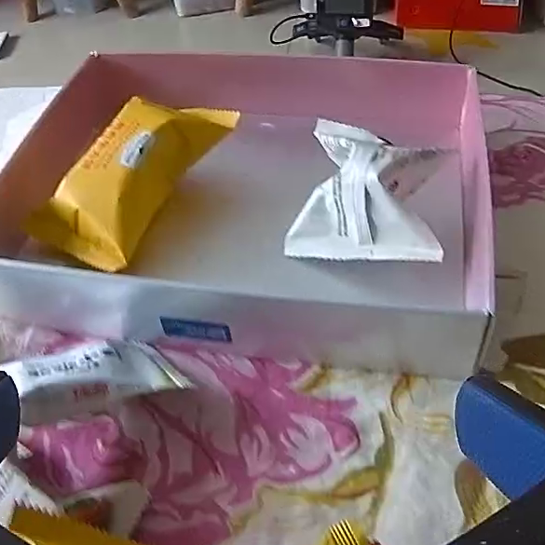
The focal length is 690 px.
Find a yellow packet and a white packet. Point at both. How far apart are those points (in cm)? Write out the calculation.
Yellow packet: pixel (102, 206), depth ~ 34.6 cm
White packet: pixel (357, 214), depth ~ 32.9 cm
Difference in the image plane ~ 12.6 cm
Depth difference = 34.6 - 32.9 = 1.7 cm
Total distance = sqrt(difference in the image plane**2 + depth difference**2) = sqrt(12.6**2 + 1.7**2) = 12.7 cm
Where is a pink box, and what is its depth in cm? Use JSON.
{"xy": [294, 320], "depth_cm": 28.4}
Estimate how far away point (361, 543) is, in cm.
19.8
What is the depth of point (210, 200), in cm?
39.0
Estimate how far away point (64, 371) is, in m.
0.26
